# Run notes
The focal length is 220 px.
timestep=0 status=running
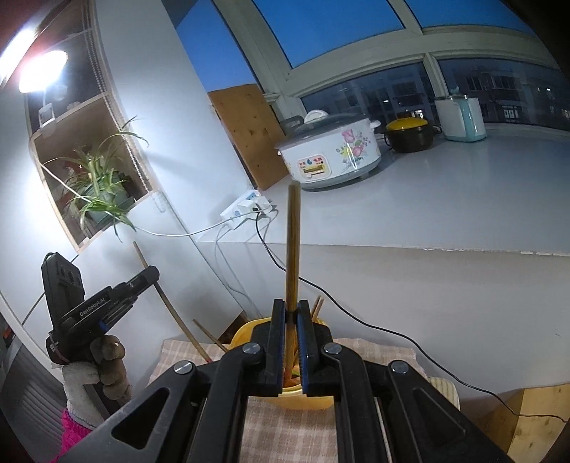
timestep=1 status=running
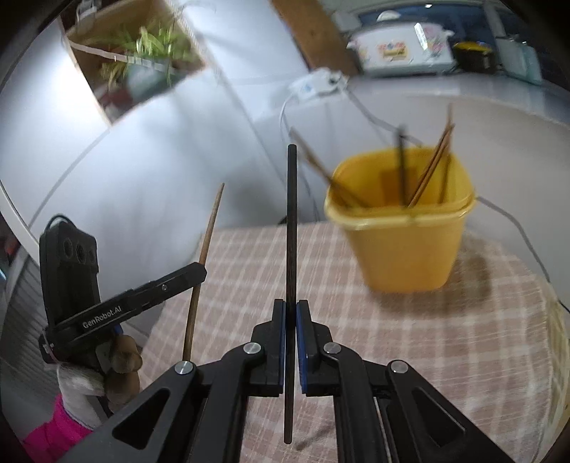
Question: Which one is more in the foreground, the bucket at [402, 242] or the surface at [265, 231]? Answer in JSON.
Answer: {"estimate": "bucket at [402, 242]"}

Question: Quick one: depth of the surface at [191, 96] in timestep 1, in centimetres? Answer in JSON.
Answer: {"estimate_cm": 40.7}

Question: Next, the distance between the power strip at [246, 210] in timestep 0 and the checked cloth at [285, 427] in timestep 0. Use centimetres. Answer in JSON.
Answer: {"estimate_cm": 48.5}

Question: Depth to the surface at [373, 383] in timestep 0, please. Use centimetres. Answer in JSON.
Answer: {"estimate_cm": 6.5}

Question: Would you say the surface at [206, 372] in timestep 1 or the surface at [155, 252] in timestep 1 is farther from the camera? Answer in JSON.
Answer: {"estimate": "surface at [155, 252] in timestep 1"}

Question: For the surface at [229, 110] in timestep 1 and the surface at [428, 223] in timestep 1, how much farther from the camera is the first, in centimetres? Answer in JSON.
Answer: {"estimate_cm": 34.1}

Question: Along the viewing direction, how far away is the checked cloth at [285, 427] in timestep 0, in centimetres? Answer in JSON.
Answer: {"estimate_cm": 27.0}

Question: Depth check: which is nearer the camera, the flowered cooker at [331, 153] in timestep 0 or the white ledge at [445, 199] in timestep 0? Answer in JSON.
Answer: {"estimate": "white ledge"}

